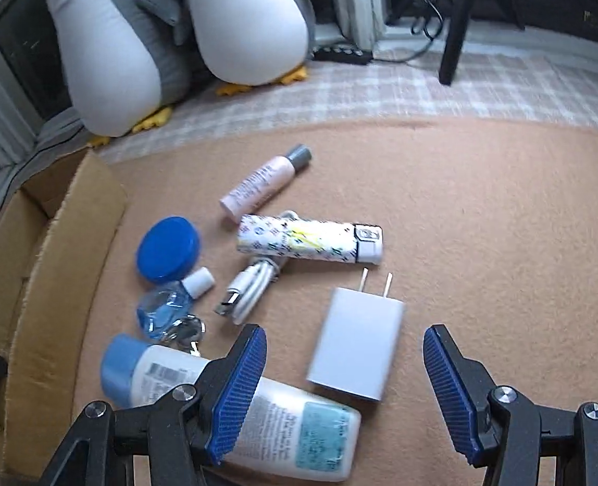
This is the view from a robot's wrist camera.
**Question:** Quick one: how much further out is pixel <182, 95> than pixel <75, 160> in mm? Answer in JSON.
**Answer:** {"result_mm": 108}

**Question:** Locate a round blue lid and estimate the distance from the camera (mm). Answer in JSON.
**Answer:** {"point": [167, 247], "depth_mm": 207}

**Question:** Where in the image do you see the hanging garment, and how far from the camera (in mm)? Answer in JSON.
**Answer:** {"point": null, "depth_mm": null}

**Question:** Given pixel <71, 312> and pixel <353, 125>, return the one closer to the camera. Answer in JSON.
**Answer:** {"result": "pixel <71, 312>"}

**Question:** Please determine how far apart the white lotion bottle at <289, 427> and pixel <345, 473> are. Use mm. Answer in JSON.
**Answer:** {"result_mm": 32}

